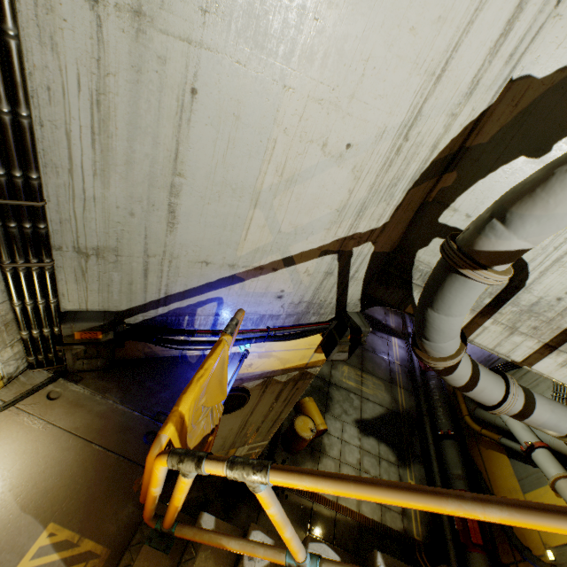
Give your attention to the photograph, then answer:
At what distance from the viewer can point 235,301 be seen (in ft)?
11.5

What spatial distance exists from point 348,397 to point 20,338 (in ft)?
37.1

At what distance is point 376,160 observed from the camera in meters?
2.84

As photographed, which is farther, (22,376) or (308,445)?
(308,445)

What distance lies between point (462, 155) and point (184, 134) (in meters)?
2.91

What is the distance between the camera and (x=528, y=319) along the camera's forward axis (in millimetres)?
3889

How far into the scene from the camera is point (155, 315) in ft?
10.6

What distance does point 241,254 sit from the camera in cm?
307

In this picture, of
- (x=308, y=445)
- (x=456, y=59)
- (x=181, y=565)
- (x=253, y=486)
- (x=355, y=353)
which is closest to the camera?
(x=253, y=486)

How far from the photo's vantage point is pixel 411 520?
9000 mm

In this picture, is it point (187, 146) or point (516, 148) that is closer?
point (187, 146)

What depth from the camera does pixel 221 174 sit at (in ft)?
7.97

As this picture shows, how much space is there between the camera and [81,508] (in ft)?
7.85

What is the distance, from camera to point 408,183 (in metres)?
3.17

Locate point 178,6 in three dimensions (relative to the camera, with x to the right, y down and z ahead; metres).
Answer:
(-0.63, -1.65, 1.69)

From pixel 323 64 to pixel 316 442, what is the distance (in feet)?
34.8

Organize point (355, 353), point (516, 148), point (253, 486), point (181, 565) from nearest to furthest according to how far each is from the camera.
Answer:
point (253, 486), point (181, 565), point (516, 148), point (355, 353)

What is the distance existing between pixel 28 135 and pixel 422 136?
322 centimetres

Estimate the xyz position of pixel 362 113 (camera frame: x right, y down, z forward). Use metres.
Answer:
(0.69, -1.49, 2.48)

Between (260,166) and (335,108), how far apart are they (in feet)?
2.58

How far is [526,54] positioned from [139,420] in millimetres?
5236

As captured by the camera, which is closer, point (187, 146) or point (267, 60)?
point (267, 60)

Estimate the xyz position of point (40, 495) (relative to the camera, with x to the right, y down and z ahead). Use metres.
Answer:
(-2.03, 1.77, 2.37)
